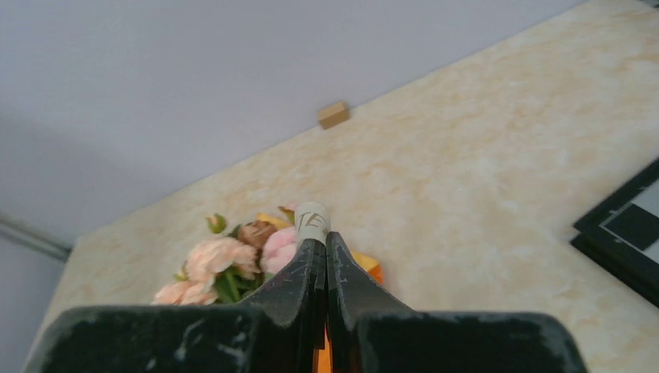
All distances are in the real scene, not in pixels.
Point (85, 170) and point (61, 115) sit about 12.2 cm from each other.
The z-distance from the camera to point (55, 167) is 62.9 cm.
Looking through the camera, point (544, 162) is about 40.5 cm away.
Looking at point (85, 170) and point (585, 292), the one further back is point (85, 170).
Relative to the camera, point (593, 30) sits at a depth of 49.2 cm.
